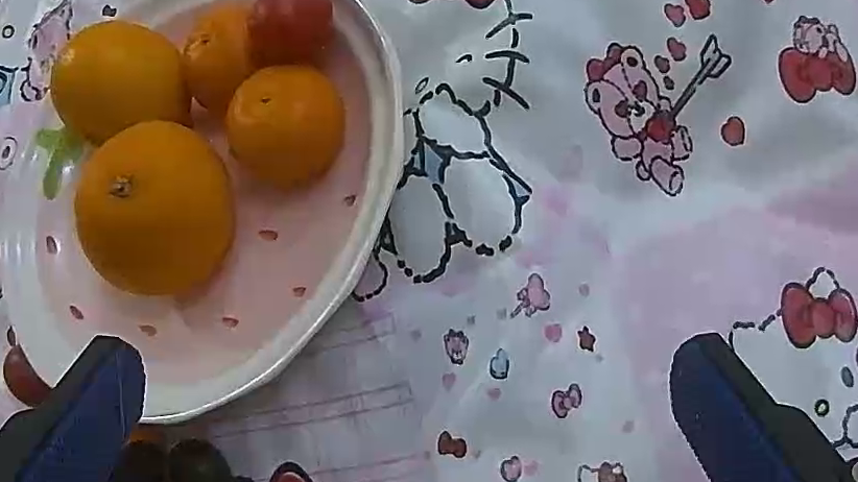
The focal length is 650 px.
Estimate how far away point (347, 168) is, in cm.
22.8
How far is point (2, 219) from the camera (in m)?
0.28
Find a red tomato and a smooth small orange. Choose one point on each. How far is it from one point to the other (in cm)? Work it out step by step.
Red tomato: at (289, 27), depth ≈ 22.6 cm
Smooth small orange: at (116, 74), depth ≈ 23.5 cm
Offset in the image plane ≈ 7.4 cm
Depth offset = 23.5 − 22.6 = 0.9 cm
Distance = √(offset in the image plane² + depth offset²) = √(7.4² + 0.9²) = 7.5 cm
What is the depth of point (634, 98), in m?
0.20
